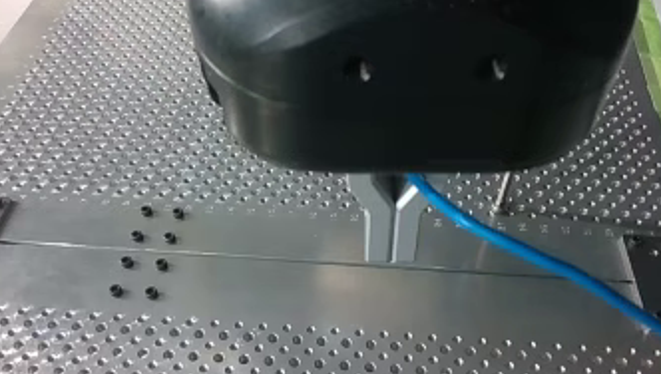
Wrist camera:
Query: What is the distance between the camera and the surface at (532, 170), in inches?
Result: 24.4 in
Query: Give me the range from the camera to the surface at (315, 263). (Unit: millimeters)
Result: 540 mm
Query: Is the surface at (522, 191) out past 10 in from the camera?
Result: yes
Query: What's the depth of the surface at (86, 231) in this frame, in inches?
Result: 22.2 in
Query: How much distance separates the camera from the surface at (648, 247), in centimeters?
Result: 54.7 cm
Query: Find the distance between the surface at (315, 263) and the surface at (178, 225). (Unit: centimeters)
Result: 13.6 cm
